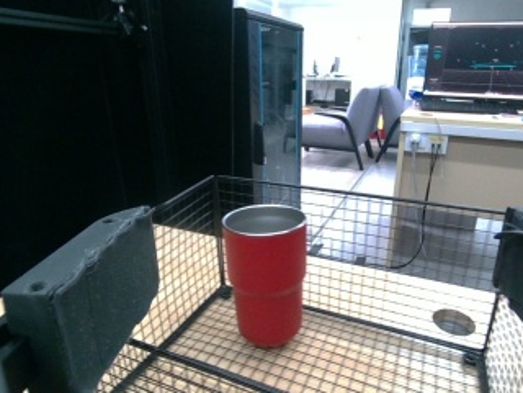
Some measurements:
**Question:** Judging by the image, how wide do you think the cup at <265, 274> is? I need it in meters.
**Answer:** Approx. 0.076 m.

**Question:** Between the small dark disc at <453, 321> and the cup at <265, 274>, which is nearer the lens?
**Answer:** The cup.

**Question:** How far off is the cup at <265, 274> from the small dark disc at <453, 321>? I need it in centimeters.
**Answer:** Approx. 26.3 cm.

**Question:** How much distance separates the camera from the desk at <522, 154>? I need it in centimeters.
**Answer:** Approx. 141.7 cm.

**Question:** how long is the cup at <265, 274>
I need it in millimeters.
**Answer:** Approx. 149 mm.

